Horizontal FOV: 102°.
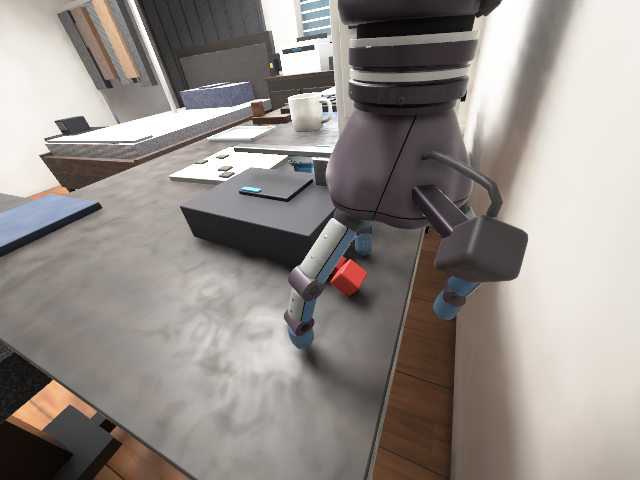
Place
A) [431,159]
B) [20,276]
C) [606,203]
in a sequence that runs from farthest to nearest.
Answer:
[20,276], [606,203], [431,159]

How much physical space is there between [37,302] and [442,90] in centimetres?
43.0

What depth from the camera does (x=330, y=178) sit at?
6.24 inches

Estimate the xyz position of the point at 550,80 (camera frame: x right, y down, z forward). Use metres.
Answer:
(0.385, -0.266, 0.433)

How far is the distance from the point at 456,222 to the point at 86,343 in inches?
12.32

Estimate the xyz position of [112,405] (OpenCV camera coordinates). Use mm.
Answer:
(-149, 119, 187)

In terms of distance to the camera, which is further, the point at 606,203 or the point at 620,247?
the point at 606,203

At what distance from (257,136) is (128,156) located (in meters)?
1.773

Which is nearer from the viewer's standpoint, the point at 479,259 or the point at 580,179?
the point at 479,259

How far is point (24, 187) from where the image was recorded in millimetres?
2992

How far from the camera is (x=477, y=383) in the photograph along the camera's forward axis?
0.573m

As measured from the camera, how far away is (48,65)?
3018 millimetres

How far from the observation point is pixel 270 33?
2.821m

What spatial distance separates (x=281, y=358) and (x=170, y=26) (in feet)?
16.609

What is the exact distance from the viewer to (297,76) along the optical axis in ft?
8.651

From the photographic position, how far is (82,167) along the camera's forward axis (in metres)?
2.190

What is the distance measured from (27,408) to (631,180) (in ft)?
5.562

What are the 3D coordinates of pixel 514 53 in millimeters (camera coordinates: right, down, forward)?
(586, -562, 781)

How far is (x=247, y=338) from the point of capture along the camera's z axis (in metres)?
0.219

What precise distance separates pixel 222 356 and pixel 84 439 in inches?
36.97

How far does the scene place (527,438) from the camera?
0.308 m

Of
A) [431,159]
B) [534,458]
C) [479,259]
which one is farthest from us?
[534,458]

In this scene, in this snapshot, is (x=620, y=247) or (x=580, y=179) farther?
(x=580, y=179)
